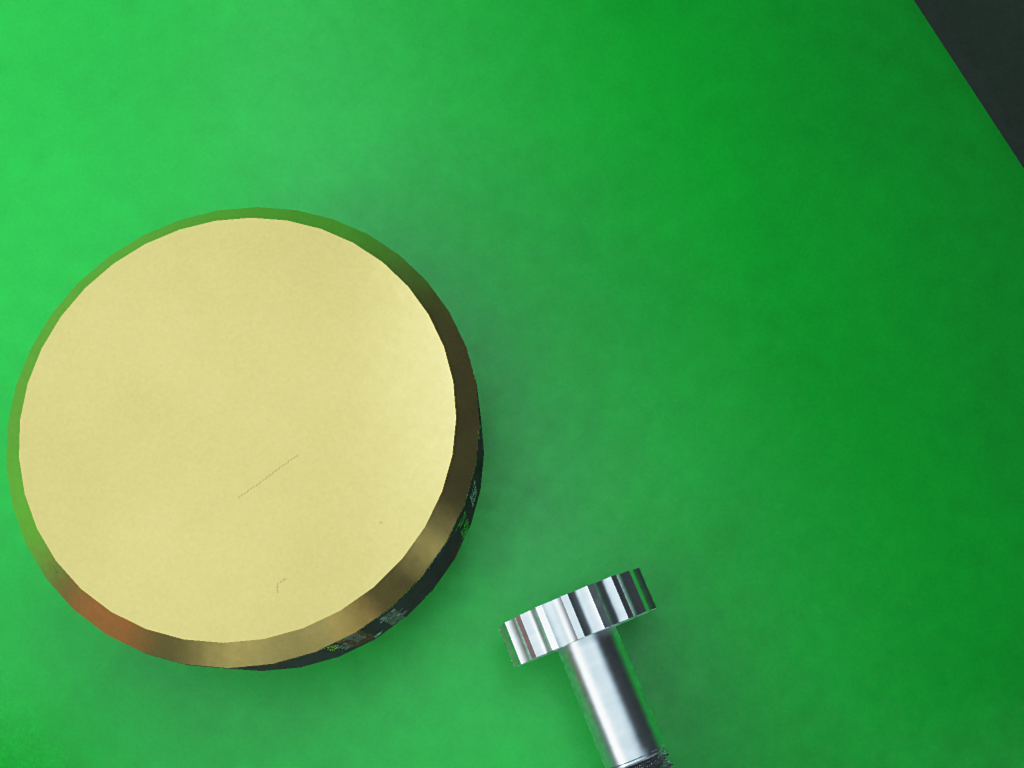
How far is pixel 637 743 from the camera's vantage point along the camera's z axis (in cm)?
19.2

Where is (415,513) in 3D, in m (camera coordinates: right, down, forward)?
(-0.017, 0.022, 0.188)

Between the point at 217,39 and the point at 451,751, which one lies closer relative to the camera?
the point at 451,751

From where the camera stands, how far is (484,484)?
8.87 inches

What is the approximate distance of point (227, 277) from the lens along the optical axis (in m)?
0.200

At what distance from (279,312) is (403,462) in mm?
36

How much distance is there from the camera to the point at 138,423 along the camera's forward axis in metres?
0.193

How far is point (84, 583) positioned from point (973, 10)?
0.679ft

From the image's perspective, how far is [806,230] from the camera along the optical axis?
0.240 metres

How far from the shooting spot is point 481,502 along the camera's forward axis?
224 millimetres

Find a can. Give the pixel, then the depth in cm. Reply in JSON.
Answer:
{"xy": [247, 441], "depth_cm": 19.2}

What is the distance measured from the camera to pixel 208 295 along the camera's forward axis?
199 mm

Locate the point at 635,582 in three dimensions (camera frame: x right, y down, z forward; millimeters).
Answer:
(22, 36, 197)

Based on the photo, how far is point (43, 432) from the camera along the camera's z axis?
0.631 ft

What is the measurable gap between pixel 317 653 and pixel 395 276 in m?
0.068

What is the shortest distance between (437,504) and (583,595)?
30mm

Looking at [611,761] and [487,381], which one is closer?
[611,761]

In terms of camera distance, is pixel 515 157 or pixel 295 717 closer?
pixel 295 717
